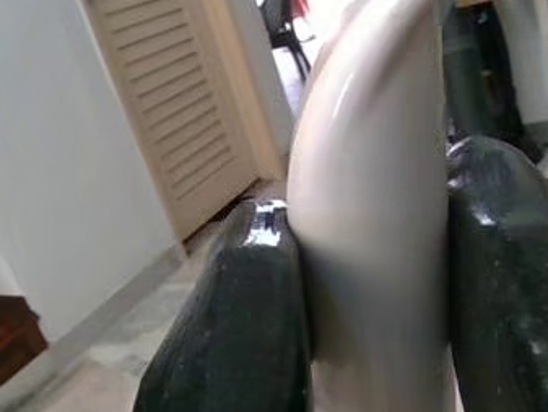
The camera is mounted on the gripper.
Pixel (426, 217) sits 3.1 inches from the camera.
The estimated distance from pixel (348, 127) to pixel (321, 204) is 0.4 inches.
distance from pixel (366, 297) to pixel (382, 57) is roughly 1.2 inches
